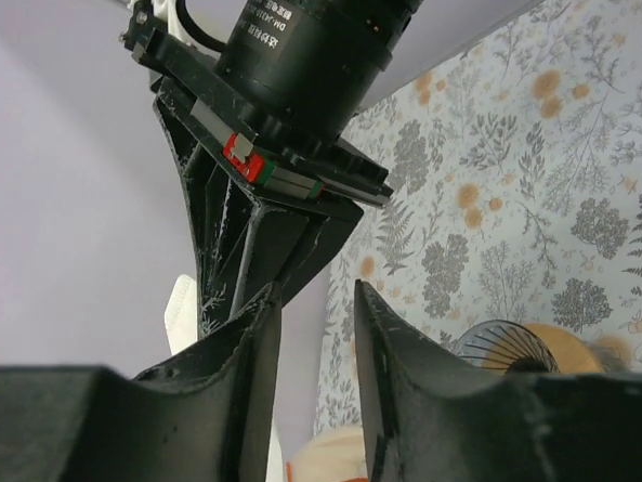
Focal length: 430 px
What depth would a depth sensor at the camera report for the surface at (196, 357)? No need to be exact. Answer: 3 in
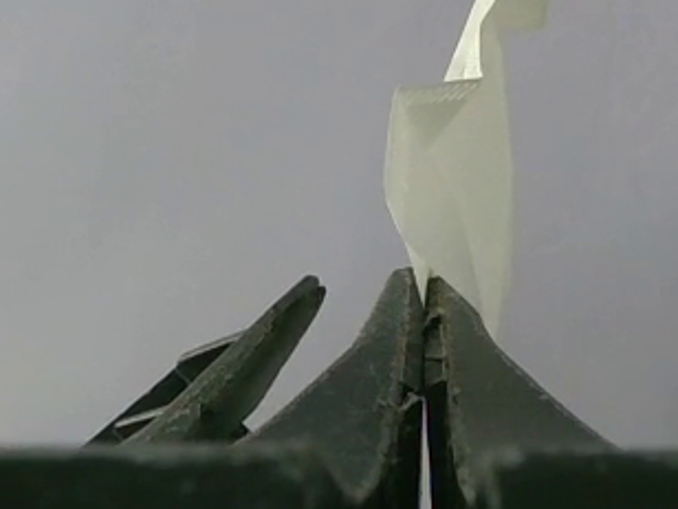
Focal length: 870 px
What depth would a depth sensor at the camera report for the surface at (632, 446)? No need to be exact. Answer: 32 in
